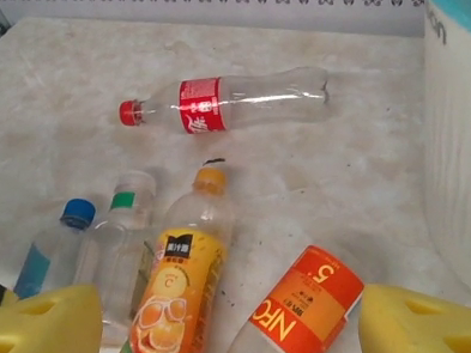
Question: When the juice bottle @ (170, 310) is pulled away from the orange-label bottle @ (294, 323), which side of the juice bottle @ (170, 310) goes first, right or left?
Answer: Left

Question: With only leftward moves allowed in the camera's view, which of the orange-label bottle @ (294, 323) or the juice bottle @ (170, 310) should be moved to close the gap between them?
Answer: The orange-label bottle

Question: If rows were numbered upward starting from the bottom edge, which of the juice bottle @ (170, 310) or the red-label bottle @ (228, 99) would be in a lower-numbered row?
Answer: The juice bottle

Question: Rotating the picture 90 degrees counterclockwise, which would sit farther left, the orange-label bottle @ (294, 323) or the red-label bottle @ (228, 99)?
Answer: The red-label bottle

